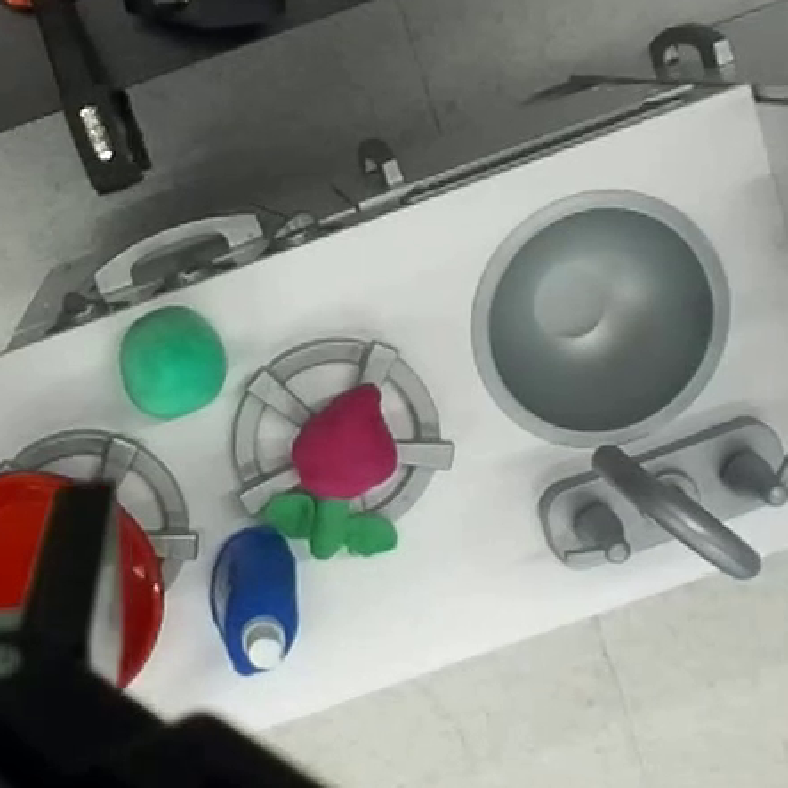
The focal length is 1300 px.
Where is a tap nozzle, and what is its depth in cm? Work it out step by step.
Position in the image: (682, 513)
Endpoints: (596, 453), (758, 572)
Span in the image = √((758 − 596)² + (572 − 453)²) = 201 px
Physical span ≈ 12.2 cm
Depth = focal length × physical span / span in the image = 1300 × 12.2 / 201 = 78.9 cm
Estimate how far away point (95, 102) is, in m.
0.446
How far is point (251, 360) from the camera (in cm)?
84.5
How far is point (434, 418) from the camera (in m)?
0.856
